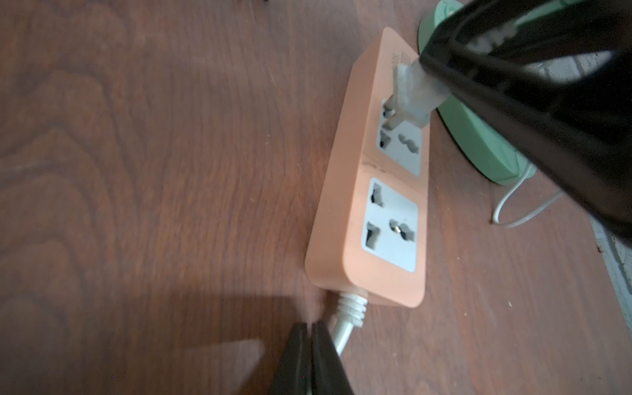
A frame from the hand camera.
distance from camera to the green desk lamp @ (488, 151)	0.21 meters.
